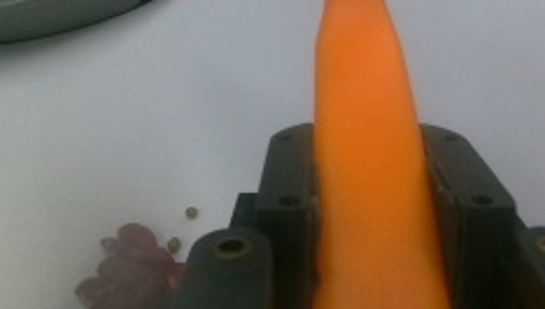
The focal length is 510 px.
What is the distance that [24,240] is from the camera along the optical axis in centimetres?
19.6

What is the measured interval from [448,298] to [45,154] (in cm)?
19.6

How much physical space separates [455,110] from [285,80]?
80 millimetres

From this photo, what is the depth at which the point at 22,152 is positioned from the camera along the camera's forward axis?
22.8 cm

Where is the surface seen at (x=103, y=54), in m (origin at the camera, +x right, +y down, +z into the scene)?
(-0.088, -0.053, 0.272)

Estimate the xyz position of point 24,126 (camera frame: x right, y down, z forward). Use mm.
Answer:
(-112, -13, 240)

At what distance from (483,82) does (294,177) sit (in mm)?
171

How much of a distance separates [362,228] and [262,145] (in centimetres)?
13.5

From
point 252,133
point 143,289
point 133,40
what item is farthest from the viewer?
point 133,40

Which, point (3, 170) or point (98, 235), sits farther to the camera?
point (3, 170)

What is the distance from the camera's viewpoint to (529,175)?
0.186 m

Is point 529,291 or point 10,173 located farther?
point 10,173

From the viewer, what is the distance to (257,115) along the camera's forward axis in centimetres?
22.7

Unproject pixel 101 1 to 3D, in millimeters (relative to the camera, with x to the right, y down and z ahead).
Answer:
(-93, -85, 285)

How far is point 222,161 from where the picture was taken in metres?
0.210

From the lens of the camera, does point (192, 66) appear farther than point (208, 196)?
Yes

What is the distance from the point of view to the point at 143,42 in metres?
0.275

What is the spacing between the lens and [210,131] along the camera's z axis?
0.223 metres

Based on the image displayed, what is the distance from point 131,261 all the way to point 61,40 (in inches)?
6.21

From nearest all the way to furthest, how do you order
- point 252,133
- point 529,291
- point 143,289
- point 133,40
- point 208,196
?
point 529,291
point 143,289
point 208,196
point 252,133
point 133,40

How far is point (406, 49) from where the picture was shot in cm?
24.6

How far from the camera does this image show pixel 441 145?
0.302ft
